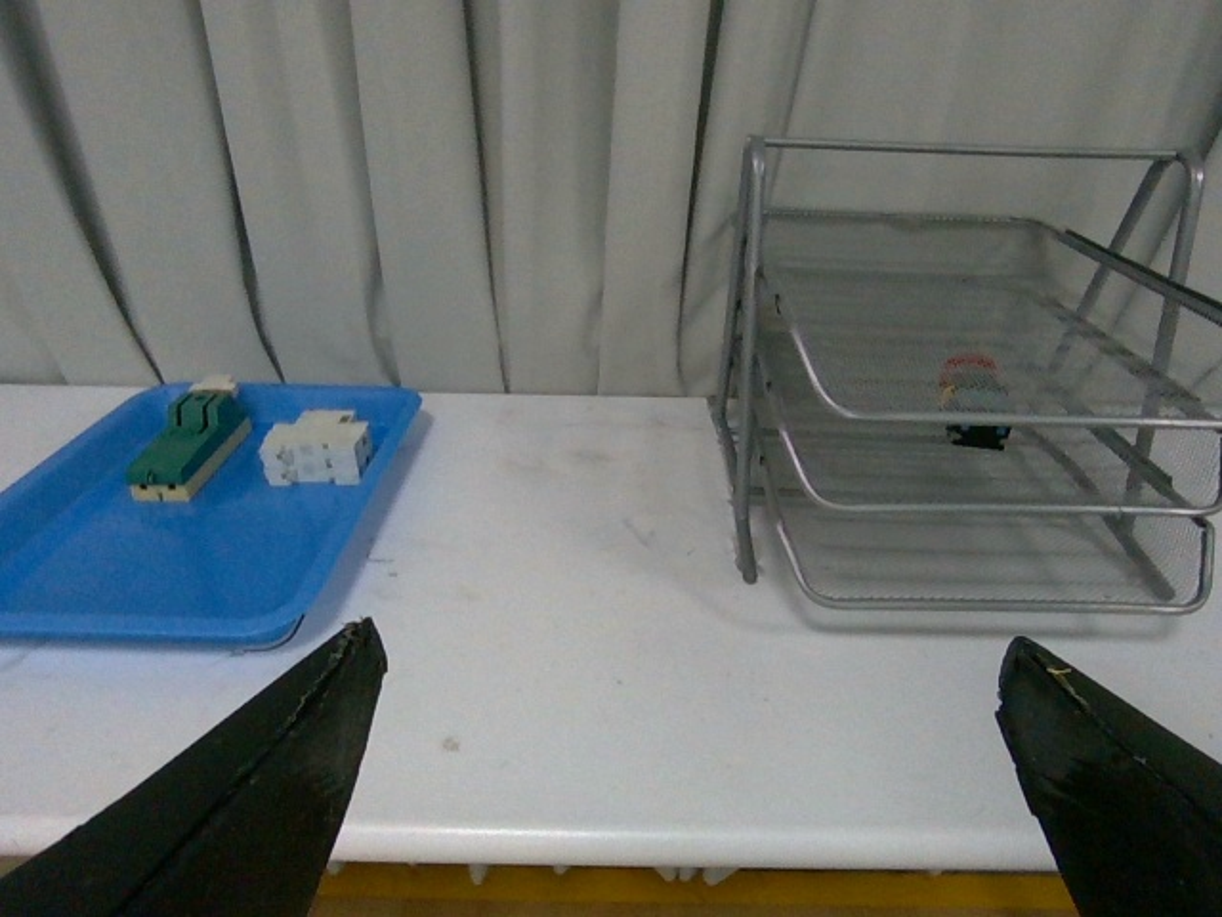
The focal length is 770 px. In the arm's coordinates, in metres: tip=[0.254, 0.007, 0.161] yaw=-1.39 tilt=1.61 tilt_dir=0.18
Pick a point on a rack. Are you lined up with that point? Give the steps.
Rack: at (749, 383)
Where the gripper would land if lowered vertically: below the picture
Gap right in the picture ≈ 0.088 m
Gap up in the picture ≈ 0.399 m
Picture right, in the arm's axes = (cos(yaw), sin(yaw)) = (cos(-1.39), sin(-1.39)) = (0.180, -0.984)
Picture up, in the arm's axes = (-sin(yaw), cos(yaw)) = (0.984, 0.180)
Move = gap right * picture right + gap up * picture up = 0.088 * (0.180, -0.984) + 0.399 * (0.984, 0.180) = (0.408, -0.015) m
Target = tip + move = (0.254, 0.007) + (0.408, -0.015) = (0.662, -0.008) m
Distance to move = sqrt(0.408^2 + (-0.015)^2) = 0.408 m
Lined up (within 0.02 m)? 0.408 >= 0.02, so no
